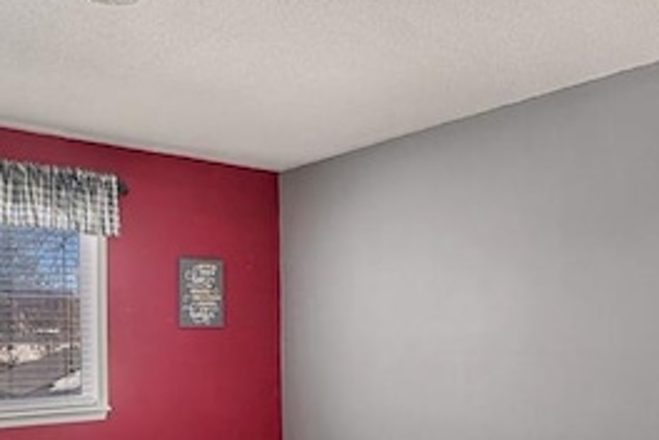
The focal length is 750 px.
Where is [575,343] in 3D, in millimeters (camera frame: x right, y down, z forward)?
(1215, 608, 3549)

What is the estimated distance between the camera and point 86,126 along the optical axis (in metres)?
4.57

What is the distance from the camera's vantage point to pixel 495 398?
3.91m

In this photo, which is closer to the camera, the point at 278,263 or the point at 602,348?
the point at 602,348

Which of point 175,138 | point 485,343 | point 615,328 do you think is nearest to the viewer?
point 615,328

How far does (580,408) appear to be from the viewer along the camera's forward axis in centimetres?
348

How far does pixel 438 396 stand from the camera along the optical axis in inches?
167

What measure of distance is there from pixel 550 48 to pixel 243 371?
10.1ft

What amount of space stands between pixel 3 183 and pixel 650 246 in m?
3.41

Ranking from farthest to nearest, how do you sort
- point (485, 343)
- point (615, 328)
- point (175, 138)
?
point (175, 138), point (485, 343), point (615, 328)

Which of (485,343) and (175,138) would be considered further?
(175,138)

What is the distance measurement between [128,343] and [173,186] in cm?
107

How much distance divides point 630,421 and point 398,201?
1.98m

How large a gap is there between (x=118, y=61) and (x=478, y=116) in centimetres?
186

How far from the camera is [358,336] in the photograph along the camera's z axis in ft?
15.8

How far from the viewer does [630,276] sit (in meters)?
3.37

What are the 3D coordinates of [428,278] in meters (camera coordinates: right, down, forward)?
(0.59, 0.36, 4.41)

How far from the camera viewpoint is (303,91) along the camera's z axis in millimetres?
3840

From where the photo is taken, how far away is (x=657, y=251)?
3279 mm

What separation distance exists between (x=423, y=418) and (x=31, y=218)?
249 centimetres

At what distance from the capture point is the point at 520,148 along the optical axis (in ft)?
13.0

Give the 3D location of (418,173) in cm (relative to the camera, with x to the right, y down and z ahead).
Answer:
(54, -26, 455)
